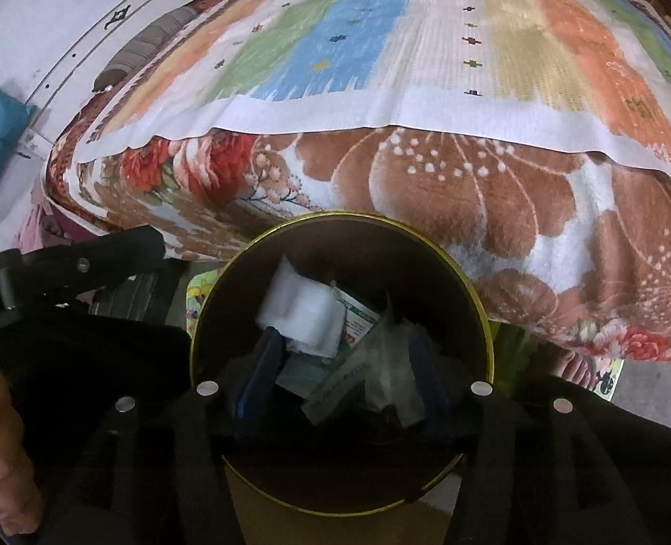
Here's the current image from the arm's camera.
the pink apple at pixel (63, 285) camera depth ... no pink apple in view
dist the surface at (237, 439) to the surface at (421, 25) ... 37.1 centimetres
the surface at (468, 136) distance from the surface at (238, 98) ... 21.2 centimetres
bed visible ... yes
